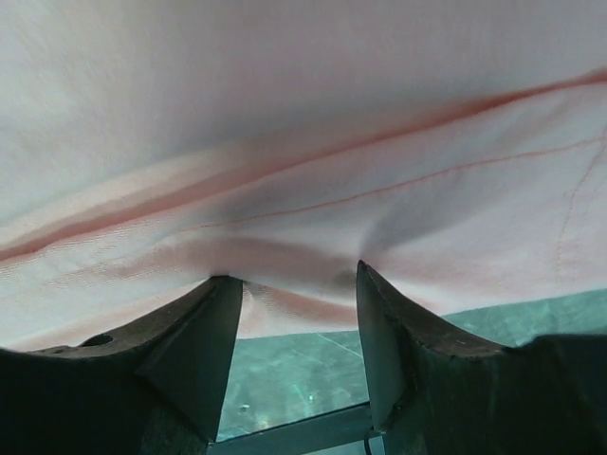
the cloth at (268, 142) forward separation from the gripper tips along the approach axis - 0.007m
